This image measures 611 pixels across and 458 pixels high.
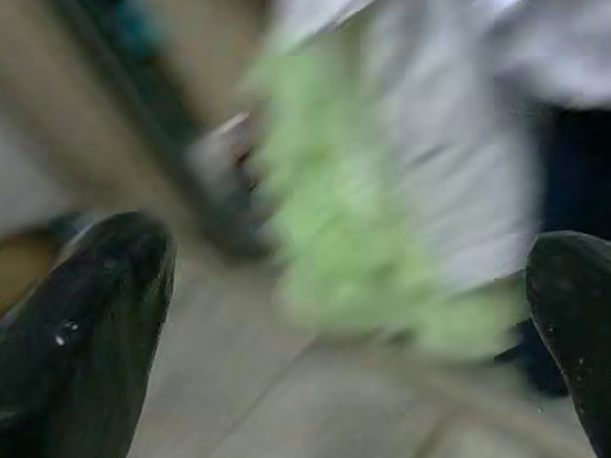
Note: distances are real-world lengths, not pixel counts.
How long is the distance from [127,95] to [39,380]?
3.225 ft

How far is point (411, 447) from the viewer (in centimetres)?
88.6

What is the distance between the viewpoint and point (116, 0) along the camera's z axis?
91.8 cm

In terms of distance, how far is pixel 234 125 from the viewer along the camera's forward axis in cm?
93.5

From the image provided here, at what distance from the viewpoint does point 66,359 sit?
0.063 metres

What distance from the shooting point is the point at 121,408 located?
0.247ft

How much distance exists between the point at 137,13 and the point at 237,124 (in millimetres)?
252

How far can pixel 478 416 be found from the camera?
879 mm

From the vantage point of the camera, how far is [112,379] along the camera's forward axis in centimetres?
7.2

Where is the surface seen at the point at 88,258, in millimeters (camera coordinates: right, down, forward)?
(-29, 4, 78)

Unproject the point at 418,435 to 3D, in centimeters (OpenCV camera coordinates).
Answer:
(17.7, 32.3, 89.4)

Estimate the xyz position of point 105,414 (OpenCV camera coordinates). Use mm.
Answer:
(-25, 23, 71)

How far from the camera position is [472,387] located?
90.1cm

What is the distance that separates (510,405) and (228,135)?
617 millimetres

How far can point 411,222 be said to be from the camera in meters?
0.550

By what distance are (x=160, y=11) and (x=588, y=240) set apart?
947mm
